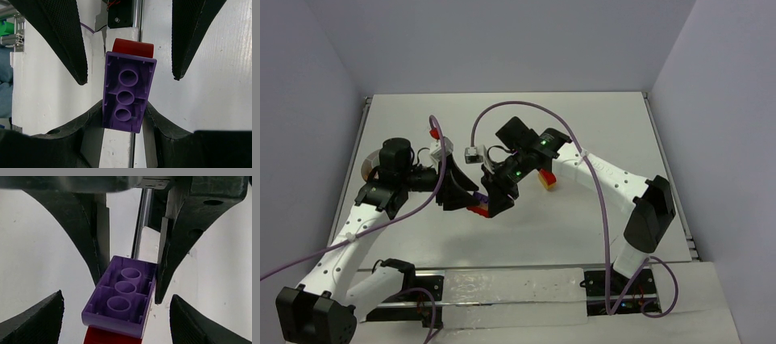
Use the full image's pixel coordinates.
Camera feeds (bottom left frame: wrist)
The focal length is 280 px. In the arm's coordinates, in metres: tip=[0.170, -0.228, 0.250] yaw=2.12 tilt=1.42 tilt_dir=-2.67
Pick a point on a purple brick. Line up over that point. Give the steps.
Purple brick: at (120, 296)
Where the gripper would land: (114, 298)
Gap right in the picture ≈ 0.004 m
Gap up in the picture ≈ 0.002 m
Picture right, in the arm's axes = (cos(yaw), sin(yaw)) = (cos(2.12), sin(2.12)) = (-0.522, 0.853)
Picture up, in the arm's axes = (-sin(yaw), cos(yaw)) = (-0.853, -0.522)
Move = gap right × picture right + gap up × picture up = 0.004 × (-0.522, 0.853) + 0.002 × (-0.853, -0.522) = (-0.004, 0.002) m
Goal = tip + move = (0.170, -0.228) + (-0.004, 0.002) = (0.166, -0.226) m
Distance to move = √((-0.004)² + 0.002²) = 0.004 m
Already lined up (within 0.02 m)? 0.004 < 0.02, so yes
